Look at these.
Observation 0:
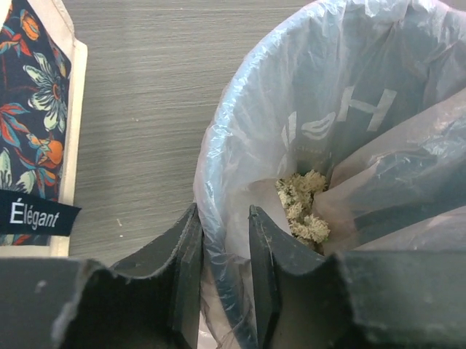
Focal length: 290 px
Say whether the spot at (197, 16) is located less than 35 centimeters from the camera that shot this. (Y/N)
N
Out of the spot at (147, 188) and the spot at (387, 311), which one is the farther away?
The farther one is the spot at (147, 188).
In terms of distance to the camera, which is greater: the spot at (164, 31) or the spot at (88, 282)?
The spot at (164, 31) is the more distant one.
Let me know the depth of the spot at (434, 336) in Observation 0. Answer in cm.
It's about 2.9 centimeters away.
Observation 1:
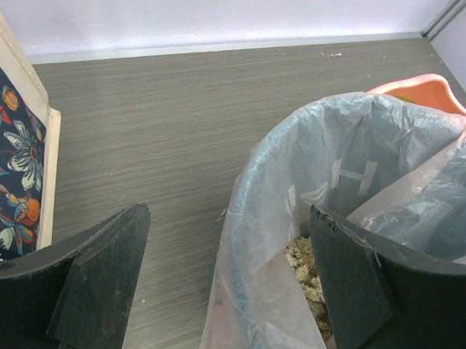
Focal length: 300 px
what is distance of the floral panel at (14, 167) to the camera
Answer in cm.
32.3 centimeters.
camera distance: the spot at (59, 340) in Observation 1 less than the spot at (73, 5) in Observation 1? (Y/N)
Y
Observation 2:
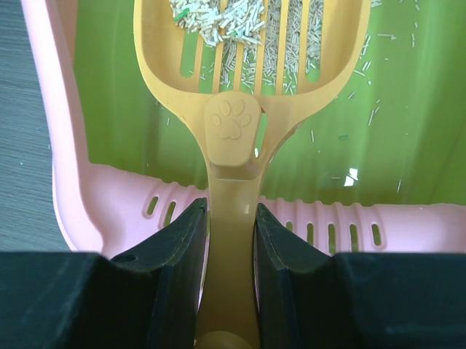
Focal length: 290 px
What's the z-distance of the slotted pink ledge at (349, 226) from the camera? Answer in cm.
Estimated at 16.0 centimeters.
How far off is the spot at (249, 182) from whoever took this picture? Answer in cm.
I'd estimate 11.0 centimeters.
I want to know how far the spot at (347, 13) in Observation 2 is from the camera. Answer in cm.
Roughly 12.6 centimeters from the viewpoint.
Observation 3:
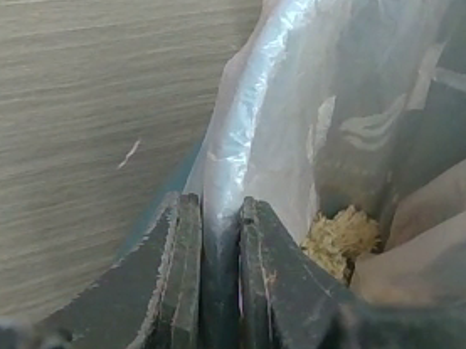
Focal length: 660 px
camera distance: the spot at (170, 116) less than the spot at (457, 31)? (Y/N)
N
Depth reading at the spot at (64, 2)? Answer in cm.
I'd say 43.3 centimeters.
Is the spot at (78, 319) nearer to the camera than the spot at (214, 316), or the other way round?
The closer one is the spot at (78, 319).
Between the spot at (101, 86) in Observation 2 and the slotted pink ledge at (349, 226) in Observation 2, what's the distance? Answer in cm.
It comes to 19.4 centimeters.
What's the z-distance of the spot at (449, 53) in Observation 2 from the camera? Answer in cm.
It's roughly 22.2 centimeters from the lens.
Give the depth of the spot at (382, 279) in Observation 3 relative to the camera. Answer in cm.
That's 36.5 centimeters.
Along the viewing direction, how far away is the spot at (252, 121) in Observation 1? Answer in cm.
Roughly 54.1 centimeters.
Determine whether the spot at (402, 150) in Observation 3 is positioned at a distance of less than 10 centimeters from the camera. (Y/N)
N
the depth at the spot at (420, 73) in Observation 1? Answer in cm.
The camera is 70.4 centimeters from the spot at (420, 73) in Observation 1.
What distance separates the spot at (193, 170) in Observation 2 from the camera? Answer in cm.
It's about 25.5 centimeters away.
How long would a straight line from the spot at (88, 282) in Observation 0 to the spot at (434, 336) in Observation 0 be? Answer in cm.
It's about 3.7 centimeters.
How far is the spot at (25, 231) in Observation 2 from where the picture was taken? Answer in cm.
Estimated at 28.5 centimeters.
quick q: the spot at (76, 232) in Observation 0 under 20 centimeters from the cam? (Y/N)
N
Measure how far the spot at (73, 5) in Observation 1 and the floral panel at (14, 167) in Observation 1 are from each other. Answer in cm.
It's about 30.2 centimeters.
